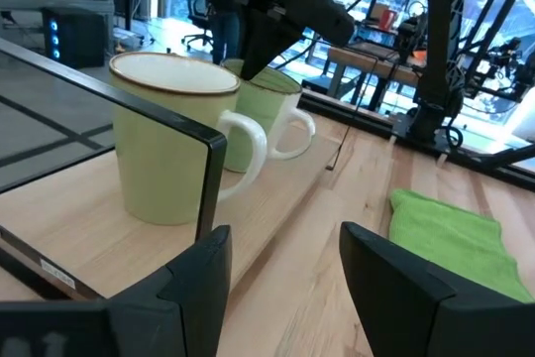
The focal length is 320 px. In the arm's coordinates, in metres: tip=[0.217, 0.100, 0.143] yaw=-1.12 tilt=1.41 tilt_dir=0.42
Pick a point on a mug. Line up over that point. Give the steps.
Mug: pixel (145, 67)
Going straight down, the gripper lands: below the image
Gap right in the image ≈ -0.098 m
Gap up in the image ≈ 0.165 m
Image right, in the arm's axes = (cos(yaw), sin(yaw)) = (cos(-1.12), sin(-1.12)) = (0.436, -0.900)
Image up, in the arm's axes = (-sin(yaw), cos(yaw)) = (0.900, 0.436)
Move = gap right * image right + gap up * image up = -0.098 * (0.436, -0.900) + 0.165 * (0.900, 0.436) = (0.106, 0.160) m
Goal = tip + move = (0.217, 0.100) + (0.106, 0.160) = (0.323, 0.260) m
Distance to move = sqrt(0.106^2 + 0.160^2) = 0.192 m
Lined up to begin with (within 0.02 m)? 0.192 >= 0.02, so no
